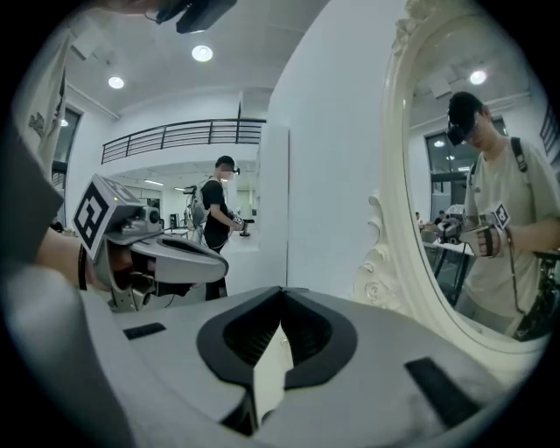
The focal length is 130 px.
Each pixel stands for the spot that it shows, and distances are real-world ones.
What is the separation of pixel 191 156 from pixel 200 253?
398.5cm

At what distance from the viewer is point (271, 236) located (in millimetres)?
1158

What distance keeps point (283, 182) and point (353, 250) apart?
34.39 inches

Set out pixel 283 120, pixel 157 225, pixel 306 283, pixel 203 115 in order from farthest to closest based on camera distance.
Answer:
pixel 203 115 → pixel 283 120 → pixel 306 283 → pixel 157 225

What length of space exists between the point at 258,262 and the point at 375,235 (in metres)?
1.04

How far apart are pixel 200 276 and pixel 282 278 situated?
123.1 cm

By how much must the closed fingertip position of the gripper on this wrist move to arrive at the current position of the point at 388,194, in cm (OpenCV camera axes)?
(23.6, -10.9, 12.1)

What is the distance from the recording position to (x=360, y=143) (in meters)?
0.32

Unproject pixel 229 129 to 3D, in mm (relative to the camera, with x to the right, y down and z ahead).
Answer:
(-1384, -2562, 3096)

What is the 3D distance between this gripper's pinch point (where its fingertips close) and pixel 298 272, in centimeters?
87.8

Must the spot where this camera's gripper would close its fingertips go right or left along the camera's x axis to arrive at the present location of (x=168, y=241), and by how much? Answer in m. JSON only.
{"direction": "left", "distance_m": 0.137}

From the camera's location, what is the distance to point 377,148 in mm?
262

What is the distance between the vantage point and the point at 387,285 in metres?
0.23

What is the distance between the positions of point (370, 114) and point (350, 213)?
30.3 cm

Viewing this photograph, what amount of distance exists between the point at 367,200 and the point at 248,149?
11.586 ft

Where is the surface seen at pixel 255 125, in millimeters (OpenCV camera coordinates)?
(-692, -2699, 3208)

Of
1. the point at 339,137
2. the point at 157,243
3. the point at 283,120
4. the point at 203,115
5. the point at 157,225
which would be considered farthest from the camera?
the point at 203,115

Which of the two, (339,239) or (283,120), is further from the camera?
(283,120)

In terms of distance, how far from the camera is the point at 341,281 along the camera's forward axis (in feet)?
1.44

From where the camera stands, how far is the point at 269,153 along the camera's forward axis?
106.6 centimetres

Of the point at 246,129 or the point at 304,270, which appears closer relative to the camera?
the point at 304,270

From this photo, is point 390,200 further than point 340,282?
No

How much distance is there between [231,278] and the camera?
3.715 ft

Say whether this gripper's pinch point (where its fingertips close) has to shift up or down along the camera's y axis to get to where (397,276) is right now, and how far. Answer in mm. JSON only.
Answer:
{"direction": "down", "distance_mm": 57}

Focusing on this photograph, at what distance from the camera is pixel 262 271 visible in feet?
3.89

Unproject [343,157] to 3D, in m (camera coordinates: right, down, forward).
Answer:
(0.223, -0.226, 0.410)

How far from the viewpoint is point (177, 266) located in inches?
4.28
